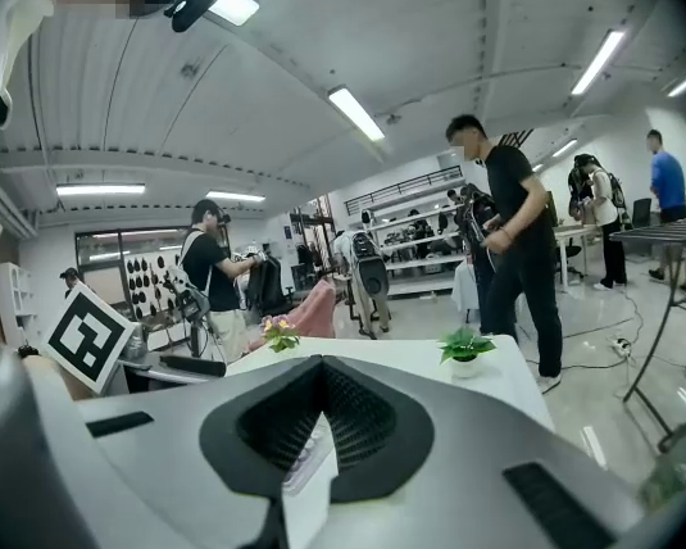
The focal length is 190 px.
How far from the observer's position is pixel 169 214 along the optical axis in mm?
3285

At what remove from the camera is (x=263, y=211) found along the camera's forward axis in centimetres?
480.2

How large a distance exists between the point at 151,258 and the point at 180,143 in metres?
2.911

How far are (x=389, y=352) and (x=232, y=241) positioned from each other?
16.378 feet

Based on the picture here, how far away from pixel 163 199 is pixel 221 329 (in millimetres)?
3675

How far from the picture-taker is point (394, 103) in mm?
2042

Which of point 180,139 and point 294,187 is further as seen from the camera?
point 294,187

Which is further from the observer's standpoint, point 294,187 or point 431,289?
point 294,187

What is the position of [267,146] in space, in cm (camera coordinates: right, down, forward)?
(-112.1, -194.1, 244.7)

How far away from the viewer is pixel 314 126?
7.429ft

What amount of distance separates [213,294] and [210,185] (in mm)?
3091

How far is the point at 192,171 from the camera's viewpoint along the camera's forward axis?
214.1 cm

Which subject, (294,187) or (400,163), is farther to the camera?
(294,187)

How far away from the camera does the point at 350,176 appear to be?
4.221 m

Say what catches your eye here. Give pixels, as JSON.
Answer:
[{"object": "calculator", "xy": [305, 453]}]

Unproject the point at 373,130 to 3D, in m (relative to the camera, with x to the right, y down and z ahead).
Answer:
(0.425, -1.814, 2.085)

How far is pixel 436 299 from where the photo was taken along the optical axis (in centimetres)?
315.3

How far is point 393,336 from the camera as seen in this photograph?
7.478 feet
